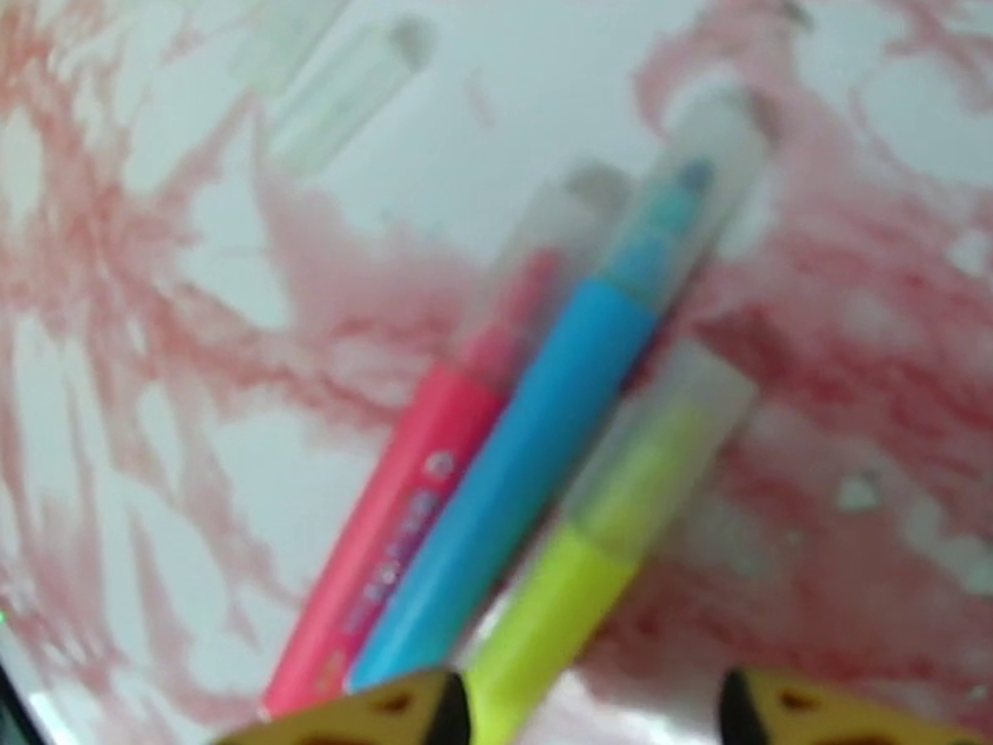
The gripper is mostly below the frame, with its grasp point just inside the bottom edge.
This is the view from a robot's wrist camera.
How far forward along the gripper's axis does the yellow pen at (581,579) sit relative to the gripper's fingertips? Round it. Answer in a sentence.
The yellow pen at (581,579) lies ahead of the gripper tips, along the gripper axis, by 2cm.

